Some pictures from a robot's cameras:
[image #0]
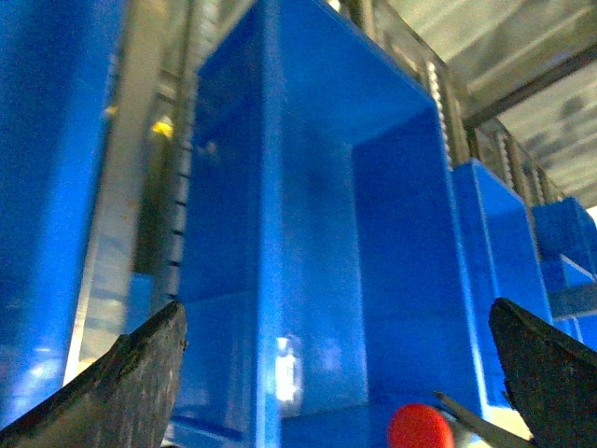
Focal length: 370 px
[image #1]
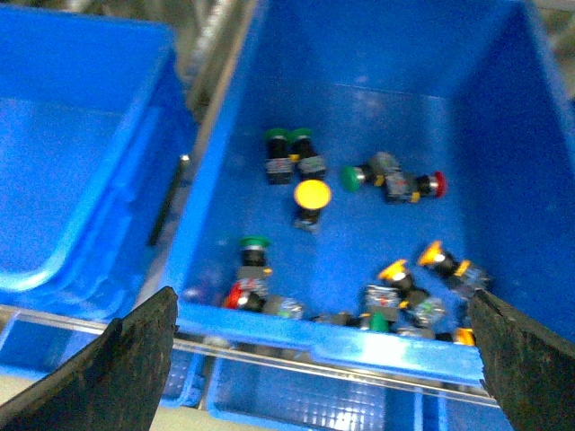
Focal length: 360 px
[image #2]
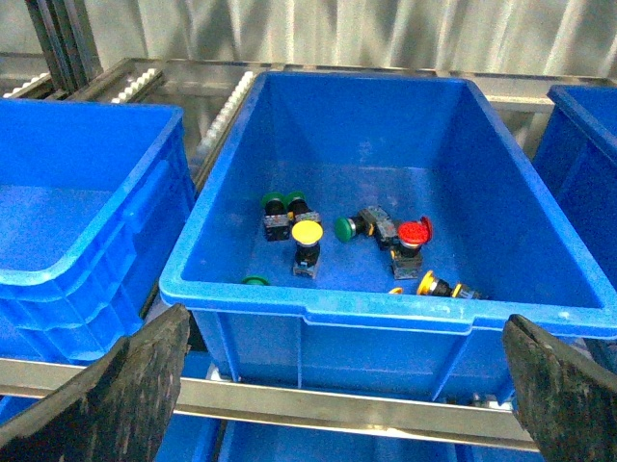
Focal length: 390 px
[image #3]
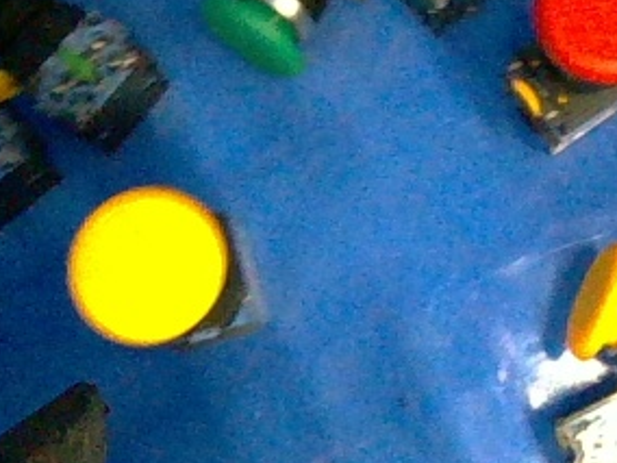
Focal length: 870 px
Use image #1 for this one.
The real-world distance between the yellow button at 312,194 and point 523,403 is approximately thirty-six centimetres.
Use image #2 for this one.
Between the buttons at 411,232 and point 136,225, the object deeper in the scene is the buttons at 411,232.
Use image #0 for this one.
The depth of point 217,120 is thirty-seven centimetres.
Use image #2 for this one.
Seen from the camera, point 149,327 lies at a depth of nine centimetres.
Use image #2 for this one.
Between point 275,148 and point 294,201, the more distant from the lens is point 275,148.
